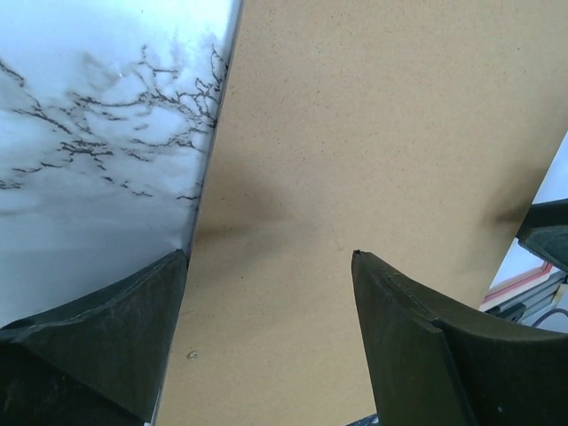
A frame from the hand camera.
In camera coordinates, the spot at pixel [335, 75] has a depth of 6.1 inches.
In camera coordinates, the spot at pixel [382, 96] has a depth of 6.8 inches.
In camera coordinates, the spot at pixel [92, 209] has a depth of 4.9 inches.
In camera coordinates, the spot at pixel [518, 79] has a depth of 9.0 inches.
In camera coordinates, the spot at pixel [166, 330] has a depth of 4.8 inches.
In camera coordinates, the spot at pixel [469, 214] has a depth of 10.4 inches.
